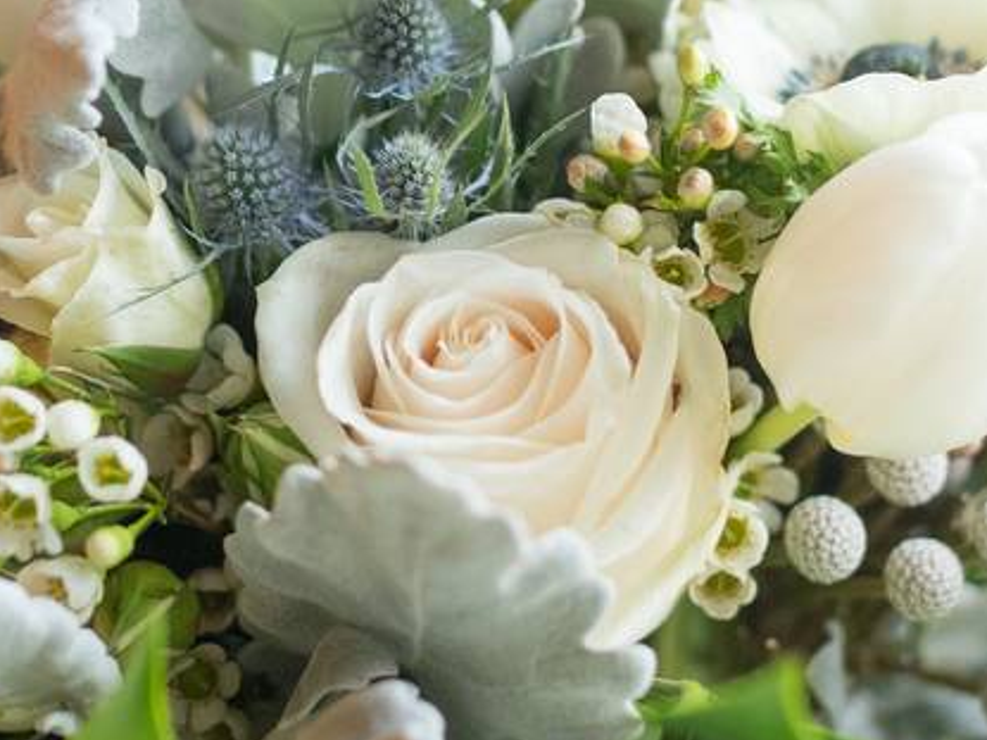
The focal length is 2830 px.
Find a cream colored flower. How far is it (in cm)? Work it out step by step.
Position in the image: (517, 386)
Opposite edges: (279, 272), (721, 491)
Span in pixels = sqrt((721 - 279)^2 + (491 - 272)^2) = 493 px
Real span ≈ 6.8 cm
Depth = focal length * real span / span in pixels = 2830 * 6.8 / 493 = 39.0 cm
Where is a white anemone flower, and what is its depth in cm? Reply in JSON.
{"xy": [897, 8], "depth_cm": 45.5}
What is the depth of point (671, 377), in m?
0.391
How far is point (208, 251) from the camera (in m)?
0.413
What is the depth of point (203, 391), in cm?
41.5
